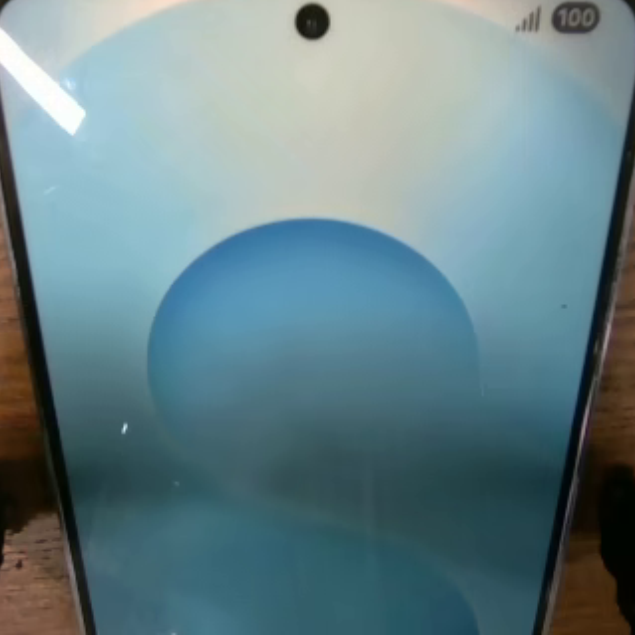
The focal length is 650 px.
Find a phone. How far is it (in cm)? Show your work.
Pixel: (317, 146)
Opposite edges: (20, 297), (612, 297)
Apparent span = 612 − 20 = 592 px
Actual span ≈ 7.0 cm
Depth = focal length × actual span / apparent span = 650 × 7.0 / 592 = 7.7 cm
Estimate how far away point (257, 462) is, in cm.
8.5
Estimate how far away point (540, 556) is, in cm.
9.1
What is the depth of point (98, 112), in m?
0.069
